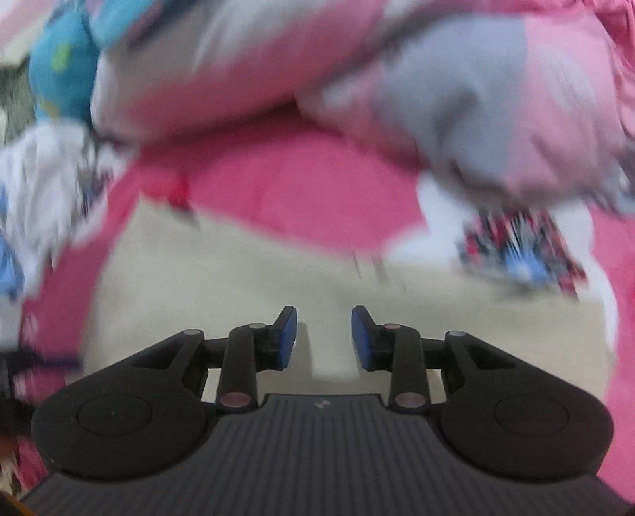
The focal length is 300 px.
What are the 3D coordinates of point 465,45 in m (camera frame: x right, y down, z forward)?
(0.116, -0.178, 0.172)

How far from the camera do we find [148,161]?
361 mm

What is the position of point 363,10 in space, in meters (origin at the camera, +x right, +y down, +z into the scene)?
(0.031, -0.199, 0.169)

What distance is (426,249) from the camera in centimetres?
25.2

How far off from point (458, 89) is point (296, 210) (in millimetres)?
193

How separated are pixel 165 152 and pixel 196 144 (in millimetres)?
56

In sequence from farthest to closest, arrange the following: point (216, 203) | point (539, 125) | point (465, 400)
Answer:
point (216, 203) → point (539, 125) → point (465, 400)

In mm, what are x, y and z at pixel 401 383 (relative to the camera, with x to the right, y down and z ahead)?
(19, 29, 66)

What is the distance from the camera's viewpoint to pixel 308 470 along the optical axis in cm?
4.1

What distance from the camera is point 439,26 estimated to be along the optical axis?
0.18 meters

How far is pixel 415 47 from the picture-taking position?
191 mm

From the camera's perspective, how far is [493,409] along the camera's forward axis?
52mm

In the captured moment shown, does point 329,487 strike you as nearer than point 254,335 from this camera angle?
Yes

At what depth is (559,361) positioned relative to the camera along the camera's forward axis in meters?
0.18

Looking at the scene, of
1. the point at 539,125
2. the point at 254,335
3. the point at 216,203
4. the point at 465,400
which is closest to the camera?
the point at 465,400

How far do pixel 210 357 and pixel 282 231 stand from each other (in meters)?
0.21

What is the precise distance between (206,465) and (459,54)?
27.7 cm

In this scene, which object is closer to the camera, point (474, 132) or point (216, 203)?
point (474, 132)

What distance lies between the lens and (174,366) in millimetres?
67

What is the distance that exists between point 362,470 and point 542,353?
0.755 ft

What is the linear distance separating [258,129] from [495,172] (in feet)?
0.89

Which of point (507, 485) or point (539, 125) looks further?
point (539, 125)

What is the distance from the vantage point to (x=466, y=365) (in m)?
0.07
